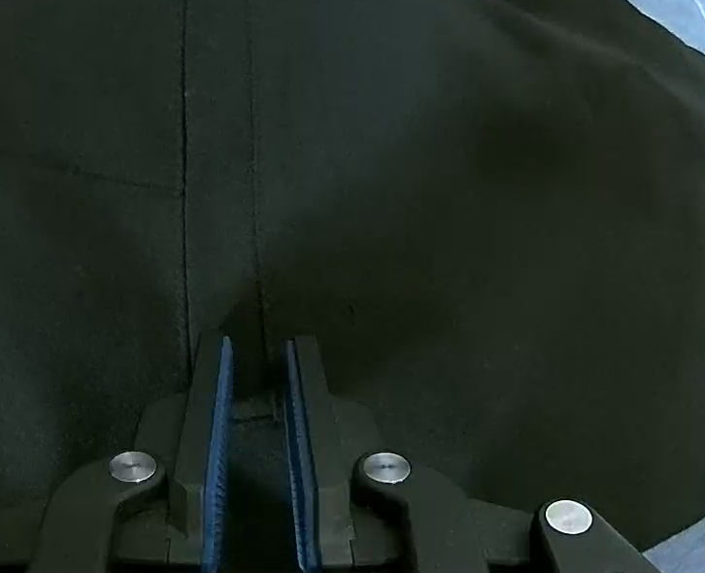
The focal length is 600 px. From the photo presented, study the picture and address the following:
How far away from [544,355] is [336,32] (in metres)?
0.105

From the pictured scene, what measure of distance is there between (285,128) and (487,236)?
2.42 inches

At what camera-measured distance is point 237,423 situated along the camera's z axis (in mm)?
119

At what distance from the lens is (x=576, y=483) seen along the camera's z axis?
0.480 ft

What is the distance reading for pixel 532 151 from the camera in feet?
0.584

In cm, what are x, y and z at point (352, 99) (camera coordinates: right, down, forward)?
(0.1, -4.9, 15.1)

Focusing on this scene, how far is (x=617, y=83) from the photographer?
21.2 centimetres

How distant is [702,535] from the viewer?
16.0 cm

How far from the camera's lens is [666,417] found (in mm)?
166

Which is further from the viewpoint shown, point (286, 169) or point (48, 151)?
point (286, 169)

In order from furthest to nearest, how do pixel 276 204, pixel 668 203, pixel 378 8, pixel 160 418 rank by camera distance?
pixel 668 203 → pixel 378 8 → pixel 276 204 → pixel 160 418

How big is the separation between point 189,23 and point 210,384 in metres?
0.090

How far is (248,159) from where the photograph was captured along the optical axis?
13.2 cm

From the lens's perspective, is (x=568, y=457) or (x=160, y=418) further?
(x=568, y=457)

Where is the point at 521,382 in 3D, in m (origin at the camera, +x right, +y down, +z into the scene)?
(0.044, 0.025, 0.148)

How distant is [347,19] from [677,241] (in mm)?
137

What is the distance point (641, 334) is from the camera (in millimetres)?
171

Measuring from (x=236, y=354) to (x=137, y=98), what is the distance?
0.061m

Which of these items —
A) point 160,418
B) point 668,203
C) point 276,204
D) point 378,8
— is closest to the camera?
point 160,418

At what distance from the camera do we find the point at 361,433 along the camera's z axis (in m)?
0.095

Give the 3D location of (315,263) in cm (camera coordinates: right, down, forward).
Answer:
(-0.8, -0.5, 13.4)

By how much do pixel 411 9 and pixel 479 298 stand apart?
0.311 ft

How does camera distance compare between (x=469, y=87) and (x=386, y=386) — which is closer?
(x=386, y=386)
